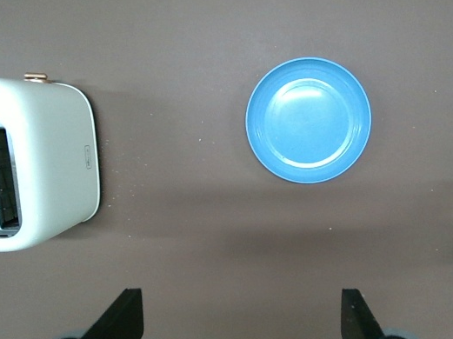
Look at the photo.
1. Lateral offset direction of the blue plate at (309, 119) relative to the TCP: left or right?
Right
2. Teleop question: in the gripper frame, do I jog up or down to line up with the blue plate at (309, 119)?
Up
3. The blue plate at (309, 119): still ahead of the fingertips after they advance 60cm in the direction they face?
No
